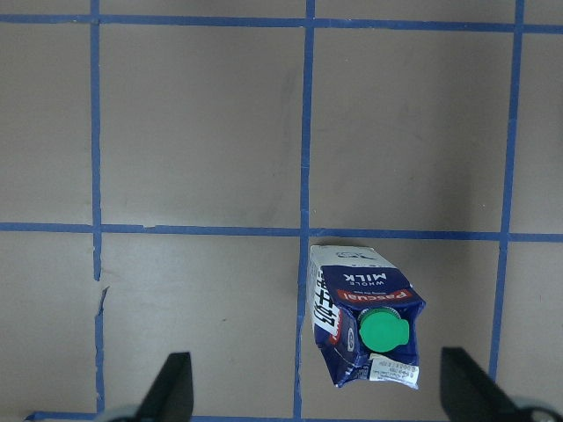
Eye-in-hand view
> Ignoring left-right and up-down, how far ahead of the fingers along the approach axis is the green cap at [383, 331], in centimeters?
13.2 cm.
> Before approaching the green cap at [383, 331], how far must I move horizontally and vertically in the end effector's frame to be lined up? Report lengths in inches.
Right by 2.4 in, down by 1.8 in.
